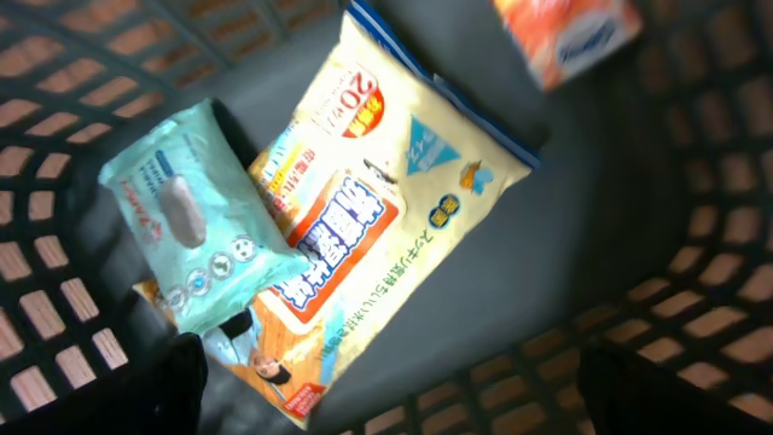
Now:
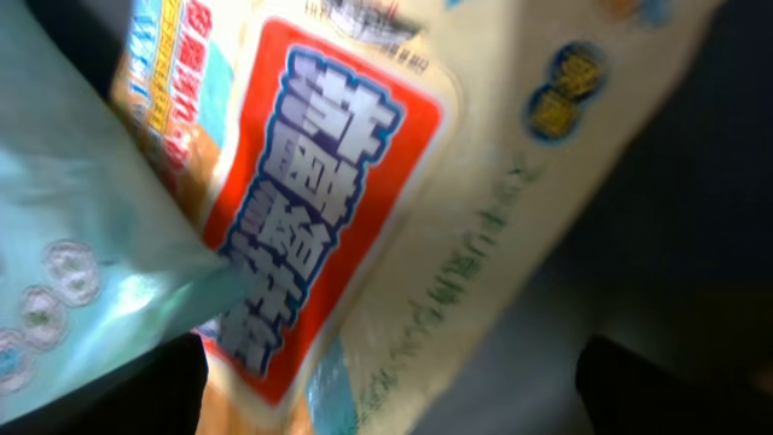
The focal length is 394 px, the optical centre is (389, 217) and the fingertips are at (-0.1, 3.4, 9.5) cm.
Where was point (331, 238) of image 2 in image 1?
[347, 252]
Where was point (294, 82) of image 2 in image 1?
[343, 188]
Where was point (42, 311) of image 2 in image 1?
[224, 262]
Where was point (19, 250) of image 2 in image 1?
[220, 236]
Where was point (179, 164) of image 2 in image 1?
[279, 208]
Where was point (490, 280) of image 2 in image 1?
[408, 278]
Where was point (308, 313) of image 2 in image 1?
[331, 282]
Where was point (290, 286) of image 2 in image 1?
[324, 270]
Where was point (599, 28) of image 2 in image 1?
[459, 191]
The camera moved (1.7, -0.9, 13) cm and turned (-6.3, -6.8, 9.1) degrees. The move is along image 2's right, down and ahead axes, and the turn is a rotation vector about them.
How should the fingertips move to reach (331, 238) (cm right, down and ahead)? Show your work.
In image 1: (347, 252)
Lens distortion: small
Without the rotation = (347, 252) rotated by (6.3, 6.8, -9.1) degrees = (396, 211)
Shift in x = 396 - 331 = 65 px
Pixels from centre = 396 - 389 = 7 px
Depth = (focal length · move right - pixels from centre · move ahead) / shift = (394 · 1.7 - 7 · 13) / 65 = (669.8 - 91) / 65 = 578.8 / 65 = 8.9 cm
Right of the camera = (x - centre x) · depth / focal length = (331 - 389) · 8.9 / 394 = -1.3 cm
Down from the camera = (y - centre y) · depth / focal length = (238 - 217) · 8.9 / 394 = 0.5 cm
From the fingertips = (right, down, depth) - fingertips = (-1.3, 0.5, 8.9) - (-0.1, 3.4, 9.5) = (-1.2, -2.9, -0.6) cm
Between the fingers? no
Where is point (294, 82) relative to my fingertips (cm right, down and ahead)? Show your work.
In image 1: (343, 188)
Lens distortion: small
Without the rotation = (343, 188) rotated by (6.3, 6.8, -9.1) degrees = (382, 148)
Shift in x = 382 - 294 = 88 px
Pixels from centre = 382 - 389 = -7 px
Depth = (focal length · move right - pixels from centre · move ahead) / shift = (394 · 1.7 - (-7) · 13) / 88 = (669.8 - (-91)) / 88 = 760.8 / 88 = 8.6 cm
Right of the camera = (x - centre x) · depth / focal length = (294 - 389) · 8.6 / 394 = -2.1 cm
Down from the camera = (y - centre y) · depth / focal length = (82 - 217) · 8.6 / 394 = -2.9 cm
From the fingertips = (right, down, depth) - fingertips = (-2.1, -2.9, 8.6) - (-0.1, 3.4, 9.5) = (-2.0, -6.3, -0.9) cm
Between the fingers? no
